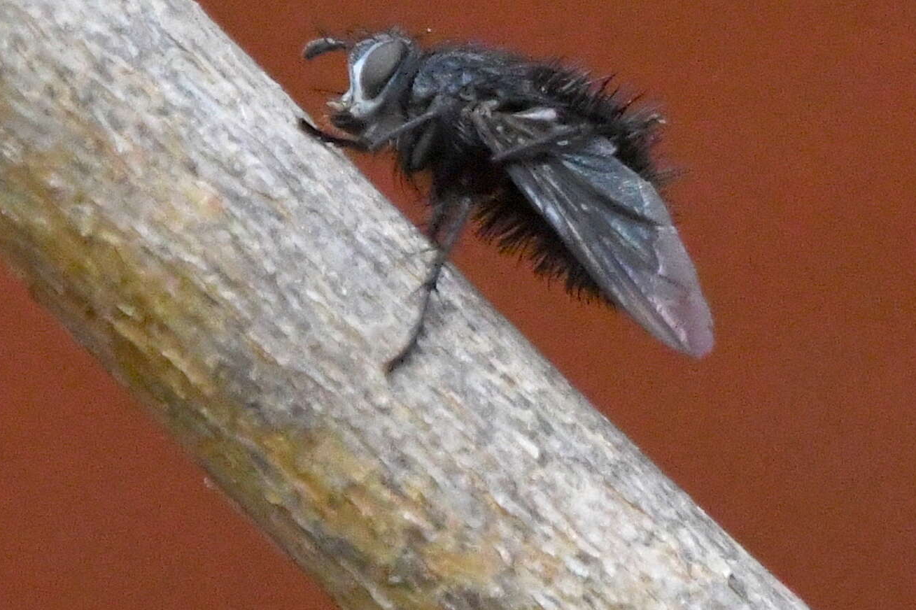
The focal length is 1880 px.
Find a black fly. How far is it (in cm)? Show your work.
Location: (525, 173)
Edges: (313, 41), (709, 313)
Size in pixels = sqrt((709 - 313)^2 + (313 - 41)^2) = 480 px
Actual size: about 1.5 cm
Distance from the camera = focal length * actual size / size in pixels = 1880 * 1.5 / 480 = 5.9 cm
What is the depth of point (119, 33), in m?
0.047
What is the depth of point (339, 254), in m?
0.047
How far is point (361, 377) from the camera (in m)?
0.046
